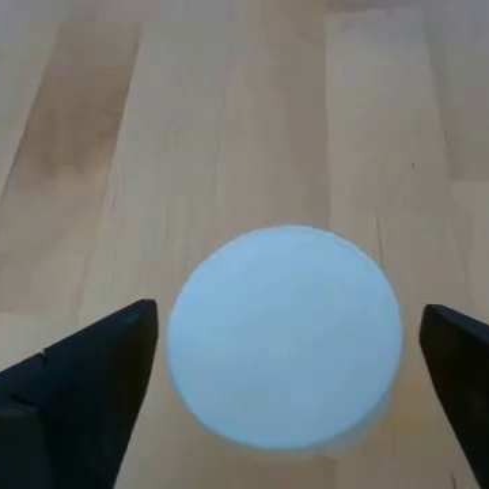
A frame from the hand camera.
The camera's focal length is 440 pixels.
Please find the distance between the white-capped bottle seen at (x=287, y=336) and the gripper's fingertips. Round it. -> around 3 cm
